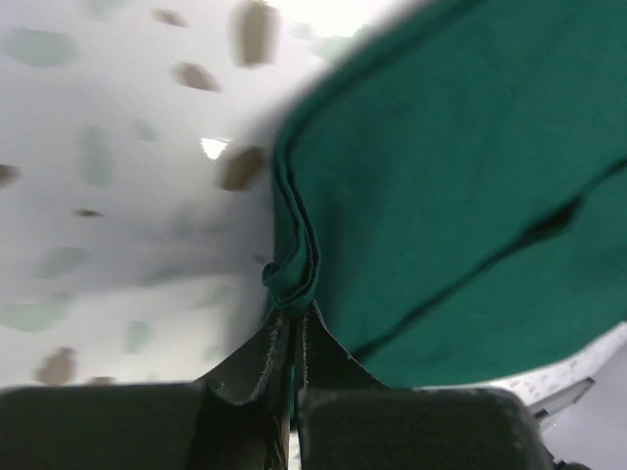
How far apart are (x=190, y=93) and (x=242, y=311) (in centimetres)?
9.5

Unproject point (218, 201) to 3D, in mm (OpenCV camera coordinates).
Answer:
(-35, -13, 131)

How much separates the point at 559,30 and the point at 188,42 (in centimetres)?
15.4

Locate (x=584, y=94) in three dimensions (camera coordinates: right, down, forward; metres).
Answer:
(0.136, -0.074, 0.193)

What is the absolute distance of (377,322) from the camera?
8.89 inches

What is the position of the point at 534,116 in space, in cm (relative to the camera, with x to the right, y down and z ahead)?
(10.5, -6.0, 18.5)

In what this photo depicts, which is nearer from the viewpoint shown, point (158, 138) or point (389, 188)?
point (158, 138)

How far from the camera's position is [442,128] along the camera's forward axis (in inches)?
6.31

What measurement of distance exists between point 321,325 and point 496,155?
13.3cm

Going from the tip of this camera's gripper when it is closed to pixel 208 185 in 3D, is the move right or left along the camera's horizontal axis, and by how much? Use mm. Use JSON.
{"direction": "left", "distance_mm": 29}

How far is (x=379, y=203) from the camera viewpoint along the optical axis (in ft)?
0.552

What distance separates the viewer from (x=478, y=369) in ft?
1.044

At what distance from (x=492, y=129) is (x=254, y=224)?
118 millimetres

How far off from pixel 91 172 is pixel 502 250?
23.1 cm

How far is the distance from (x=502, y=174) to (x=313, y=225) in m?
0.110

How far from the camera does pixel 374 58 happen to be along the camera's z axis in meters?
0.128

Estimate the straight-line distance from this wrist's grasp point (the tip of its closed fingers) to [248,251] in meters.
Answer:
0.028

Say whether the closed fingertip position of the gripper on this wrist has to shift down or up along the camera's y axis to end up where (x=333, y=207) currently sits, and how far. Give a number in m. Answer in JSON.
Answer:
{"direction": "up", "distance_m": 0.037}

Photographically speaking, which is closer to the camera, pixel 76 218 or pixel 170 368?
pixel 76 218

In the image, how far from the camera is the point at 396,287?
21.3 cm

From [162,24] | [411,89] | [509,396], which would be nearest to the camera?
[509,396]

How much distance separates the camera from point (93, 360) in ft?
0.473

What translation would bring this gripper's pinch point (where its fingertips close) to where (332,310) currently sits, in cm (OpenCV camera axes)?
(1.5, 1.3, 4.8)

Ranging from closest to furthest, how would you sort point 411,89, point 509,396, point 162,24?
point 509,396
point 162,24
point 411,89

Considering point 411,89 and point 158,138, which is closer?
point 158,138

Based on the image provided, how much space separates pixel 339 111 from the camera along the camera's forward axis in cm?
13.3

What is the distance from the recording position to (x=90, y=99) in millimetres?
96
